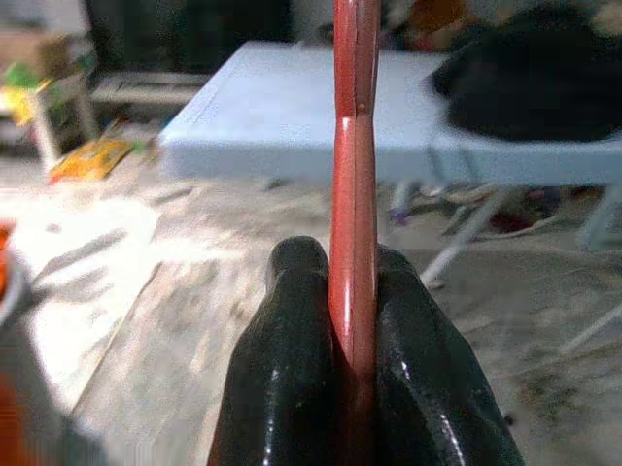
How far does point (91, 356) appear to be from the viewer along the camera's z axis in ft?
3.404

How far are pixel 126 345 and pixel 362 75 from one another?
1.169 m

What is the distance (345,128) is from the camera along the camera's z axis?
83 millimetres

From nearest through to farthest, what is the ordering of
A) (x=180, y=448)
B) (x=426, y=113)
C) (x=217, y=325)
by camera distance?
(x=426, y=113)
(x=180, y=448)
(x=217, y=325)

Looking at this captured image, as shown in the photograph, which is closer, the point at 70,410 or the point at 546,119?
the point at 546,119

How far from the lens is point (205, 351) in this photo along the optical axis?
1069mm

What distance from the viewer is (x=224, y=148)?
1.342 ft

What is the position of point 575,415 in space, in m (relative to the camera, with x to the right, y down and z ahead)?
(0.643, 0.442, 0.947)

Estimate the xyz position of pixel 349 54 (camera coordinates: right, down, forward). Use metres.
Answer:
(0.008, -0.039, 0.085)

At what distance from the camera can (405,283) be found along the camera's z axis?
0.070 metres

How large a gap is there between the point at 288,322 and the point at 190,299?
1253 mm

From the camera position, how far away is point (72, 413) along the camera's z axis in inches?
35.48

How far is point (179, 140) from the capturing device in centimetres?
40.2

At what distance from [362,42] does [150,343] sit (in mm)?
1154

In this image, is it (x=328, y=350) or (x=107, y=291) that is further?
(x=107, y=291)

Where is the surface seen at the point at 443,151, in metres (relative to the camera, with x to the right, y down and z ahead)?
(0.138, -0.086, 0.409)

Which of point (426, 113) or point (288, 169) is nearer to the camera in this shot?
point (288, 169)

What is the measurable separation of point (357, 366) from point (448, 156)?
1.273ft

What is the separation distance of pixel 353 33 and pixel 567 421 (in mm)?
1149

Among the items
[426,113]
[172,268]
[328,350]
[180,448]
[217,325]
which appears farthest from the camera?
[172,268]

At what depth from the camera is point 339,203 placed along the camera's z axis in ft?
0.253

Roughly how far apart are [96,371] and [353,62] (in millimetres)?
1141

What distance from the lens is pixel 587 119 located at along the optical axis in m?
0.436
